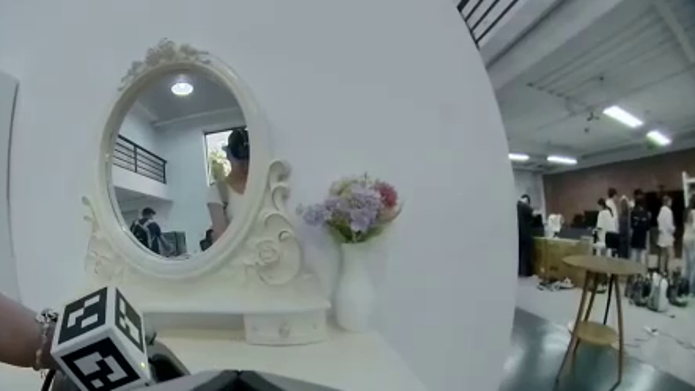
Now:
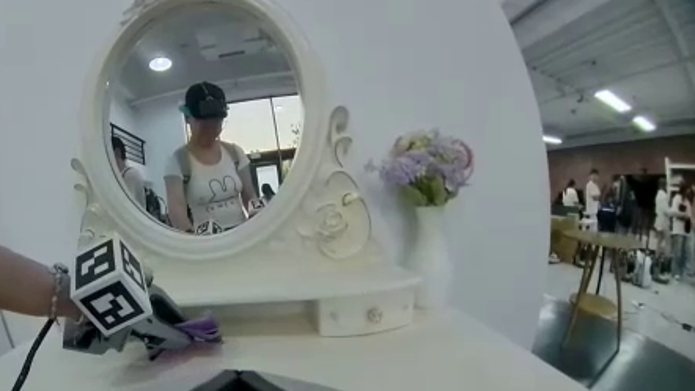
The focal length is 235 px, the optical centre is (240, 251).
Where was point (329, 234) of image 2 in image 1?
[265, 264]
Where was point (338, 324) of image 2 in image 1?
[258, 335]
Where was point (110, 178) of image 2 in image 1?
[110, 213]
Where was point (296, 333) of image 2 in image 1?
[230, 340]
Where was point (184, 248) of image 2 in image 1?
[157, 269]
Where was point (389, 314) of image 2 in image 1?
[296, 331]
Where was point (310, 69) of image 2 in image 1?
[257, 130]
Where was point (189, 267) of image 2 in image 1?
[161, 284]
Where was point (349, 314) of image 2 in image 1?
[266, 328]
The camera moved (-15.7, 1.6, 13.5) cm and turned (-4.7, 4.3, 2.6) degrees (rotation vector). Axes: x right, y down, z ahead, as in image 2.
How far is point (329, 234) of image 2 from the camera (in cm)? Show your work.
Same point in image 1: (265, 264)
Lens distortion: small
Corrected for the turn = (265, 264) rotated by (4.7, -4.3, -2.6) degrees = (247, 244)
Shift in x = 247 - 329 = -82 px
Pixels from centre = 247 - 240 = 7 px
Depth = (focal length · move right - pixels from centre · move ahead) / shift = (235 · (-15.7) - 7 · 13.5) / (-82) = (-3689.5 - 94.5) / (-82) = -3784 / (-82) = 46.1 cm
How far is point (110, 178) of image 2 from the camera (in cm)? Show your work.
Same point in image 1: (110, 213)
Lens distortion: too large to triangulate
Depth by eye ≈ 49.1 cm
